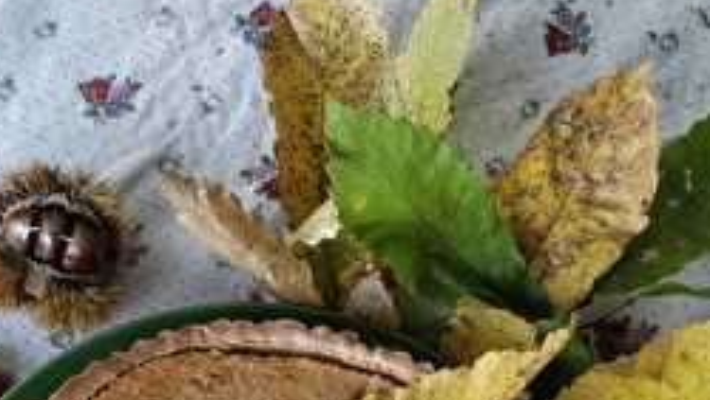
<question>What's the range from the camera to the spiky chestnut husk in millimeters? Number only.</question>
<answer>1191</answer>
